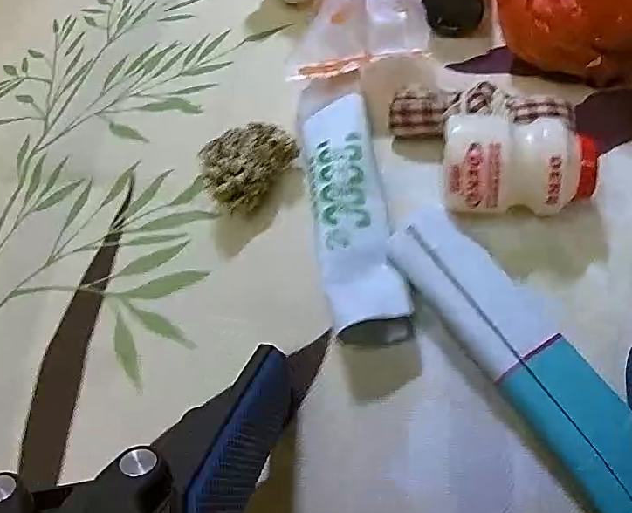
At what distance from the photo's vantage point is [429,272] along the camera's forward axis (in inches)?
4.80

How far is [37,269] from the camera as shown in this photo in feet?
0.54

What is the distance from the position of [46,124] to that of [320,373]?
0.17m

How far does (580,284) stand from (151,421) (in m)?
0.11

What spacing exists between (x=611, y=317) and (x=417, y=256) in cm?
5.0

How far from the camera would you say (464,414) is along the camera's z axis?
4.42 inches

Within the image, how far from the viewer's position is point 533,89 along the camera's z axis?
0.16 m

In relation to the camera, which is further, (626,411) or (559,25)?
(559,25)

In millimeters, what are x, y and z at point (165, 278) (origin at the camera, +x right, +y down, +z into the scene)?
(-44, 7, 150)

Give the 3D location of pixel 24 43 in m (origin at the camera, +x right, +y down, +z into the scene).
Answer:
(-0.177, -0.114, 0.260)

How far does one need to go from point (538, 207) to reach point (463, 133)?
2.7 cm

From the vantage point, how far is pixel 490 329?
0.366ft

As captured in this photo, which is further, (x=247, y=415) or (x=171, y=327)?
(x=171, y=327)

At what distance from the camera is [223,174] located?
0.480ft

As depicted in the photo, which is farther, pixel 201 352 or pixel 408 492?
pixel 201 352

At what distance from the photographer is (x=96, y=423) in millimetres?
131

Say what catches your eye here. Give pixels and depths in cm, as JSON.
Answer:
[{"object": "small white bottle", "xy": [517, 174], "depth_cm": 12.0}, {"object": "orange plastic bag", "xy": [578, 9], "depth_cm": 13.1}]

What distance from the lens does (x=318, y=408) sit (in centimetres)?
12.1
